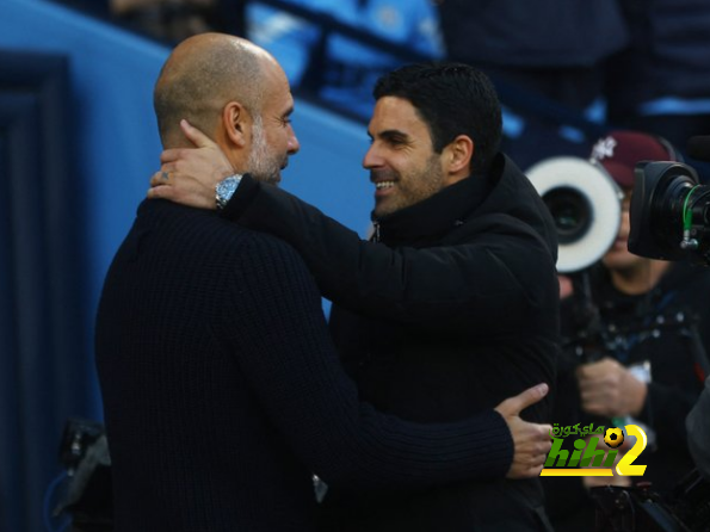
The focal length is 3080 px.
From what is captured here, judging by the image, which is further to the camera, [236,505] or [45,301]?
[45,301]

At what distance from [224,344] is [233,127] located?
1.98 feet

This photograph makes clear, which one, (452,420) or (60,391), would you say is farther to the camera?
(60,391)

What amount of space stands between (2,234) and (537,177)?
9.96 ft

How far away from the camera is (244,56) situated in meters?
6.41

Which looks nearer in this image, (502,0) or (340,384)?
(340,384)

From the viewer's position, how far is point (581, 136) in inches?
486

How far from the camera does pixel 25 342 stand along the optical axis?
1143 cm

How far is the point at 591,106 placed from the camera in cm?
1307

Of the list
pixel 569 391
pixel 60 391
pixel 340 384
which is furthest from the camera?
pixel 60 391

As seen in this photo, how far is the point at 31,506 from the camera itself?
11.4 m

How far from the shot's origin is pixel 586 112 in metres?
13.0

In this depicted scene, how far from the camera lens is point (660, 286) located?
30.4ft

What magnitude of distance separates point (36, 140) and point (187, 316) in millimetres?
5668

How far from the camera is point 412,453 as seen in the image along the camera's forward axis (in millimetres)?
6028

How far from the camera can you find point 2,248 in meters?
11.4

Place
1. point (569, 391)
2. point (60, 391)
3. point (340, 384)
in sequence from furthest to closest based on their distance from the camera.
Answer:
point (60, 391)
point (569, 391)
point (340, 384)

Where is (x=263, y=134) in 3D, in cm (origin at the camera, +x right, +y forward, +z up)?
(-19, 642, 27)

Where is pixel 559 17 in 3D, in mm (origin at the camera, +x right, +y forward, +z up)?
(799, 12065, 974)

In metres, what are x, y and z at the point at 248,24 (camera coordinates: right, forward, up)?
(-0.43, 12.37, 0.97)

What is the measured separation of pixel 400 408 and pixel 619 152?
3.67 meters

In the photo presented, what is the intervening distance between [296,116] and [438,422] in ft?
17.8

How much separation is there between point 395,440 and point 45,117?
18.7 feet
